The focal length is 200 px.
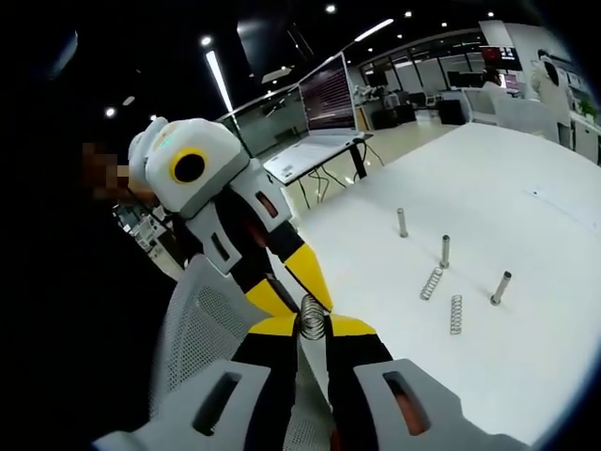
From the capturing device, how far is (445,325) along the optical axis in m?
0.185

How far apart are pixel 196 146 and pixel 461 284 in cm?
33.7

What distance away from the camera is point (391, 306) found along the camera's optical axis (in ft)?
0.815

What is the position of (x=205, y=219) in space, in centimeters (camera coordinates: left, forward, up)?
(8.6, 15.0, 0.9)

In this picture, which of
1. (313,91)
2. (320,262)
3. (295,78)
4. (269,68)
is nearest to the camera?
(320,262)

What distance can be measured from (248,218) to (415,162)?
61.3 cm

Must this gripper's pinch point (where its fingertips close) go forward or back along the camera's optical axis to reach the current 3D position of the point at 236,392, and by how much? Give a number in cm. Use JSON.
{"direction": "back", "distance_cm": 8.3}

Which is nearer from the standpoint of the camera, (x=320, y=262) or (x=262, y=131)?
(x=320, y=262)

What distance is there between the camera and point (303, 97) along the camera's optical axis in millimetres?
669

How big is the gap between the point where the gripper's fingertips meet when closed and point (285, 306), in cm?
2.1

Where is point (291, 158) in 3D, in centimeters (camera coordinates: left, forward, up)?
(5.2, 59.9, 22.6)

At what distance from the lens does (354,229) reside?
424mm

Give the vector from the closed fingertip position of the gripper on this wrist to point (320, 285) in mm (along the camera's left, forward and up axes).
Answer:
(-4, 2, 25)

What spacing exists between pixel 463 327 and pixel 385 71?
6077 millimetres

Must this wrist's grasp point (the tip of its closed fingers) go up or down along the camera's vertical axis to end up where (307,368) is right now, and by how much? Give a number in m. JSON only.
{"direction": "down", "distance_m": 0.132}

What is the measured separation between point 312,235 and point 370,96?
17.887 ft

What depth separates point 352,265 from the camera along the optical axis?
34.5 centimetres

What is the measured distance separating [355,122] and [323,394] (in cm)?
56.9

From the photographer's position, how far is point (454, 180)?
40.0 centimetres

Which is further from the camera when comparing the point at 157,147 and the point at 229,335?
the point at 229,335

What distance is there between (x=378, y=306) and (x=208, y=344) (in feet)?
0.776

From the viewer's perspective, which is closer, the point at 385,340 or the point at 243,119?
the point at 385,340

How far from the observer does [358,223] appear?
437 mm

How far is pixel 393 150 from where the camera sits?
114.40 inches

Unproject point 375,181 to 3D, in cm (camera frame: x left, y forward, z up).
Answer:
(-20.2, 56.6, 14.5)

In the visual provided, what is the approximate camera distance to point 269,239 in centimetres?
13.8

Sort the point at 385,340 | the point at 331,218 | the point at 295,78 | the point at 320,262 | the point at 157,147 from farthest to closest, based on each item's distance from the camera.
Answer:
the point at 295,78, the point at 331,218, the point at 320,262, the point at 385,340, the point at 157,147
